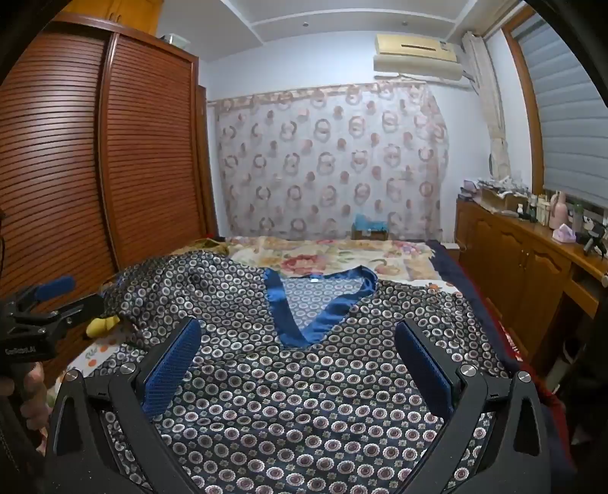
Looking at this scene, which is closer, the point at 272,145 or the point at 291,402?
the point at 291,402

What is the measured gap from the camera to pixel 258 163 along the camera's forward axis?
216.1 cm

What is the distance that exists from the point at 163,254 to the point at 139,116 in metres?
0.73

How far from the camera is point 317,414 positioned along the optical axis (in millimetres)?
199

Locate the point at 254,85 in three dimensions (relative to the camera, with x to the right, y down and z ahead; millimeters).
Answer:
(-444, -1674, 1884)

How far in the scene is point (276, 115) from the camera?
77.05 inches

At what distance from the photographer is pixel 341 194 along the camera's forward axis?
83.18 inches

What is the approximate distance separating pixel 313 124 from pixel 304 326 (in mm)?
2044

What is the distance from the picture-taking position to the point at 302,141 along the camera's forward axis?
200.8 centimetres

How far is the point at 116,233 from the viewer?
771 mm

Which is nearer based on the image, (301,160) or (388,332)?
(388,332)

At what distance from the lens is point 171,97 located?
961 millimetres

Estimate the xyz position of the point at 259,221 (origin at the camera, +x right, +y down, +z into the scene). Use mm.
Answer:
(-400, -311, 2376)

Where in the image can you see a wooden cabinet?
(532,258)

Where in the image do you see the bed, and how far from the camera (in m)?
(323,255), 1.388 m

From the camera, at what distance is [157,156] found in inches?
38.25

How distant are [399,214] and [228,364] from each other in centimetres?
209.5

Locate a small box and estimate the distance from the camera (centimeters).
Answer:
(369, 228), 200.1 centimeters

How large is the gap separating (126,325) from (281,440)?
35.4 cm

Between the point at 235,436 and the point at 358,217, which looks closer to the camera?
the point at 235,436
